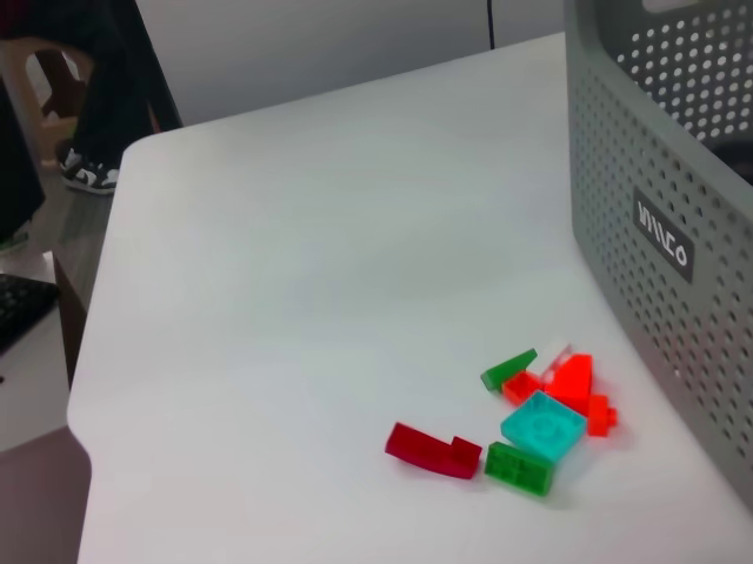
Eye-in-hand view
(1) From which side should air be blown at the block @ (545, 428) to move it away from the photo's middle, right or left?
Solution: Left.
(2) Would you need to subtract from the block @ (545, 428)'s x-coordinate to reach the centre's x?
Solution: Yes.
